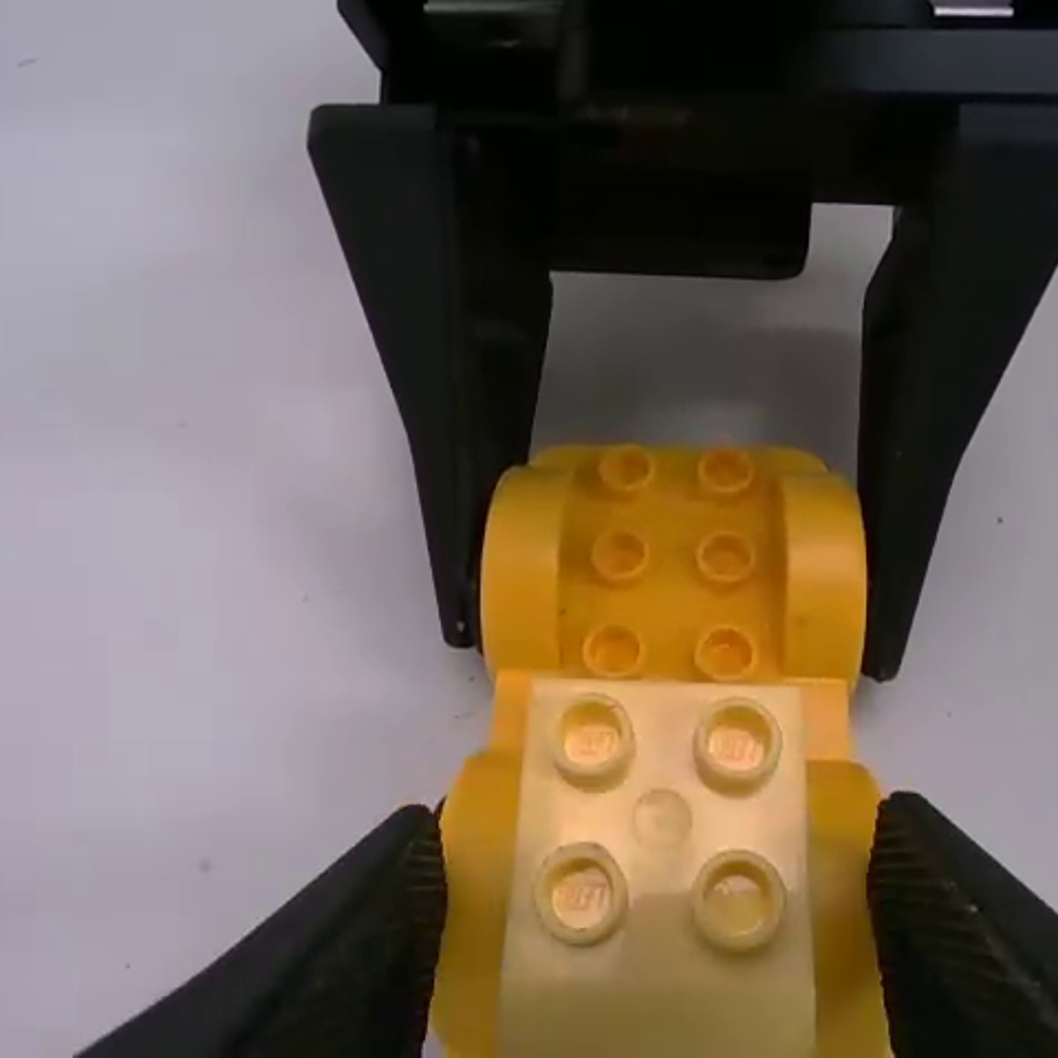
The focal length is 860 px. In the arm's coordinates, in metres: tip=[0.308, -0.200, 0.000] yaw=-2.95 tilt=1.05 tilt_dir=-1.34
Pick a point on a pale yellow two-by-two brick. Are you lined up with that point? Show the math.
Pale yellow two-by-two brick: pixel (660, 929)
Where the gripper would land, going straight down: (660, 849)
Gap right in the picture: about 0.000 m
Gap up in the picture: about -0.008 m
Picture right, in the arm's axes = (cos(yaw), sin(yaw)) = (cos(-2.95), sin(-2.95)) = (-0.982, -0.190)
Picture up, in the arm's axes = (-sin(yaw), cos(yaw)) = (0.190, -0.982)
Move = gap right * picture right + gap up * picture up = 0.000 * (-0.982, -0.190) + (-0.008) * (0.190, -0.982) = (-0.002, 0.008) m
Goal = tip + move = (0.308, -0.200) + (-0.002, 0.008) = (0.306, -0.192) m
Distance to move = sqrt((-0.002)^2 + 0.008^2) = 0.008 m
Lined up (within 0.02 m)? 0.008 < 0.02, so yes
